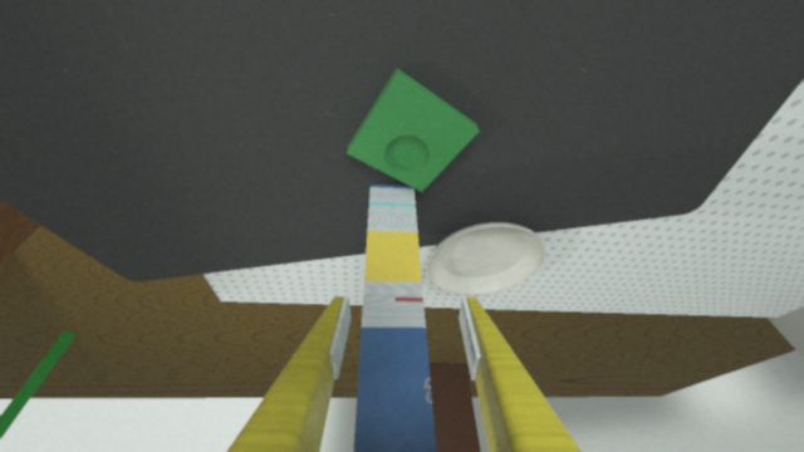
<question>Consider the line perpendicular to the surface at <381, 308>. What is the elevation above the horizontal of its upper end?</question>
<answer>~0°</answer>
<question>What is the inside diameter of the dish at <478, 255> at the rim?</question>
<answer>~118 millimeters</answer>
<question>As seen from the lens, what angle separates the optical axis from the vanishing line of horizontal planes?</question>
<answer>~42°</answer>
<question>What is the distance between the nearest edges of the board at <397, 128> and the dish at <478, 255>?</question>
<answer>~57 millimeters</answer>
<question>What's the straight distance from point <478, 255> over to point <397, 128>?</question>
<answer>~175 millimeters</answer>
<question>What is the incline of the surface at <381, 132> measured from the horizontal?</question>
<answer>~0°</answer>
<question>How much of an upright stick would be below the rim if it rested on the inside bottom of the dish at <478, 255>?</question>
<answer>~14 millimeters</answer>
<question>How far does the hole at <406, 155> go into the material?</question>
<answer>~4 millimeters</answer>
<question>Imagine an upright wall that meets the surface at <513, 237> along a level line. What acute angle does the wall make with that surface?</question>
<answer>~89°</answer>
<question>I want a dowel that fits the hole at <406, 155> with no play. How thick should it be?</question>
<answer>~33 millimeters</answer>
